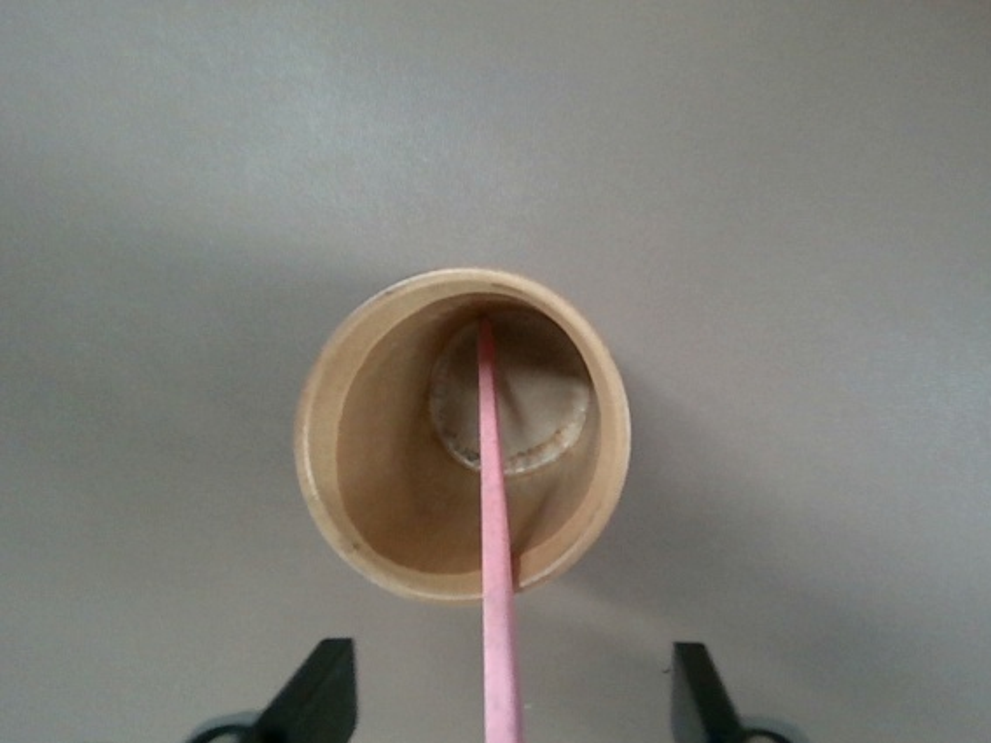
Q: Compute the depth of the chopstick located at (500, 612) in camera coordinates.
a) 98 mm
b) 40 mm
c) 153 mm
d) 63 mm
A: c
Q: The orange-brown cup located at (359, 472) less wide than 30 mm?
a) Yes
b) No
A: b
